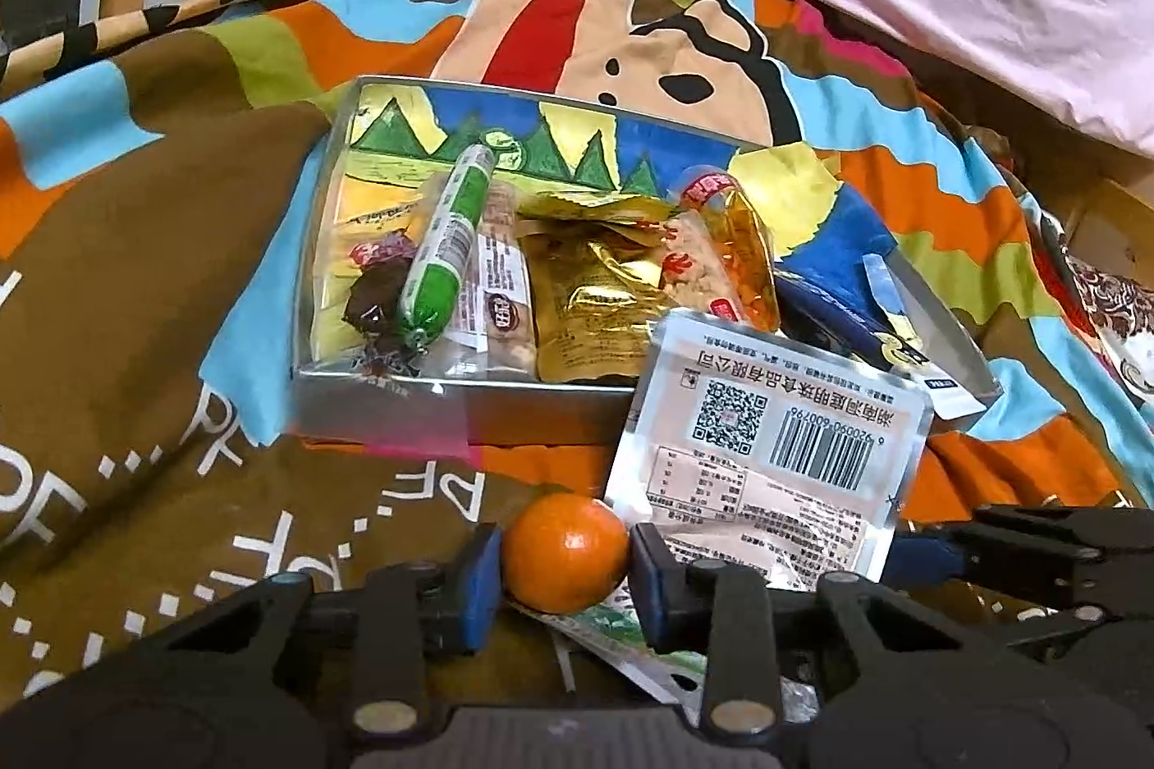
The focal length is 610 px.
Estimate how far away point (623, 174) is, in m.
0.371
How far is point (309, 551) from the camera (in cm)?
13.4
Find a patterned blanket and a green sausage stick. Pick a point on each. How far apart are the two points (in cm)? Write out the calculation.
Patterned blanket: pixel (107, 199), depth ≈ 14.7 cm
Green sausage stick: pixel (426, 307), depth ≈ 16.7 cm
Difference across the image ≈ 11.4 cm
Depth difference = 16.7 − 14.7 = 2.0 cm
Distance = √(difference across the image² + depth difference²) = √(11.4² + 2.0²) = 11.6 cm
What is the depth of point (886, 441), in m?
0.178
